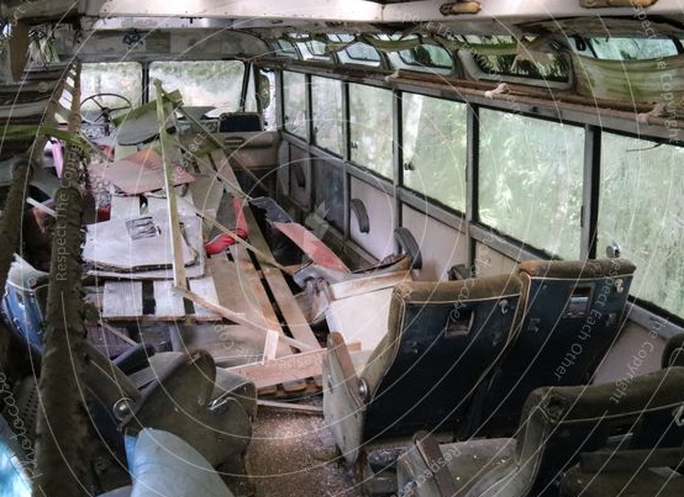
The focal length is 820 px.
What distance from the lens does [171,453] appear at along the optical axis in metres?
1.34

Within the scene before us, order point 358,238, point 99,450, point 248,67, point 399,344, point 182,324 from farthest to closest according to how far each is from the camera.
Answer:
1. point 248,67
2. point 358,238
3. point 182,324
4. point 399,344
5. point 99,450

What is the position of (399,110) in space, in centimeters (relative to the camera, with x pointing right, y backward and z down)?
(47, -684, -115)

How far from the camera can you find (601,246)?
419 cm

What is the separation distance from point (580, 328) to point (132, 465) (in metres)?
2.25

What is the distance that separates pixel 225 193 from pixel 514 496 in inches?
262

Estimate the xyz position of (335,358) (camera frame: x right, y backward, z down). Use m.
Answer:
(-0.03, -3.54, 0.48)

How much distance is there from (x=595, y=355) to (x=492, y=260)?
6.21 feet

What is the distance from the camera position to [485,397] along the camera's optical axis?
3.41m

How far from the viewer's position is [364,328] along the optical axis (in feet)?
17.1

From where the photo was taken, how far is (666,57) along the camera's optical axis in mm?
3280

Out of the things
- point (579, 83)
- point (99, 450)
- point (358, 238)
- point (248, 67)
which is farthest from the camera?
point (248, 67)

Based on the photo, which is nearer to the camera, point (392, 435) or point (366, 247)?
point (392, 435)

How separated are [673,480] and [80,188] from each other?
164 centimetres

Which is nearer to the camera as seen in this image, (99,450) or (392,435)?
(99,450)

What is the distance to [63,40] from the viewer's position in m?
6.96

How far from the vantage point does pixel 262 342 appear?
16.2 feet

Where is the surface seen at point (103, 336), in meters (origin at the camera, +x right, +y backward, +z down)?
(-1.24, -4.19, 0.46)

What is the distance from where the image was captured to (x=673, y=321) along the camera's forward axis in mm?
3602

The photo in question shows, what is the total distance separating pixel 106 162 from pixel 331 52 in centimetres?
251

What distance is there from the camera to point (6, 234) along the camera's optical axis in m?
1.11

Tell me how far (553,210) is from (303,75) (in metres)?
5.46

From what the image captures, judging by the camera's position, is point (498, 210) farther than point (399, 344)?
Yes
